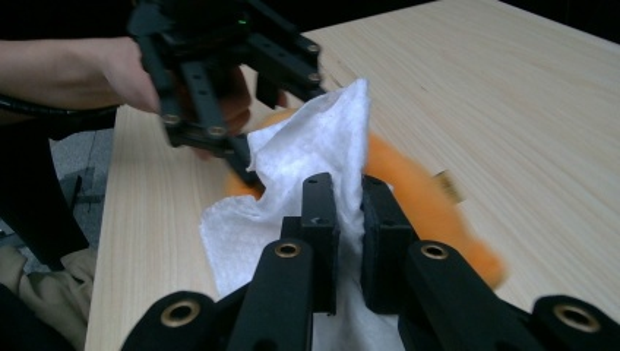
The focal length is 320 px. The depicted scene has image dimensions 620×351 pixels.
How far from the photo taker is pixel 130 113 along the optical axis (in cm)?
38.4

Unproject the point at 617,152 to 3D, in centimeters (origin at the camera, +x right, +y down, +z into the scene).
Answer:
(26.0, -1.9, 26.7)

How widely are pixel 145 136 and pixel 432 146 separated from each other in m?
0.30

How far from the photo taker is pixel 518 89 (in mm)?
343

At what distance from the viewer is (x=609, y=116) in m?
0.30

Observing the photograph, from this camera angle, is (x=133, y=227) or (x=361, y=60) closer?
(x=133, y=227)

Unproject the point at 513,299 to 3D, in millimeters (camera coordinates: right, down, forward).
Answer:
(124, 75, 191)

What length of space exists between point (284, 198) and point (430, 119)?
0.843ft

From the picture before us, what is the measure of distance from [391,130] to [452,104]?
0.08m

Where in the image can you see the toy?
(432, 204)

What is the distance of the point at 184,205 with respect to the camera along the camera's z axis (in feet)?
0.89

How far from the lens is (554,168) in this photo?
260 millimetres

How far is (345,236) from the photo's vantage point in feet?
0.29

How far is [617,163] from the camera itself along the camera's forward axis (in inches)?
10.20

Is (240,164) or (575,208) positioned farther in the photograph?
(575,208)

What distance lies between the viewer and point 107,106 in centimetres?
27.9

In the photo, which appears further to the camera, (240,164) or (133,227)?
(133,227)

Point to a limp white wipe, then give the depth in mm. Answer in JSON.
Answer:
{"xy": [306, 154], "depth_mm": 114}

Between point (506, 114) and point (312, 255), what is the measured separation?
1.066 feet
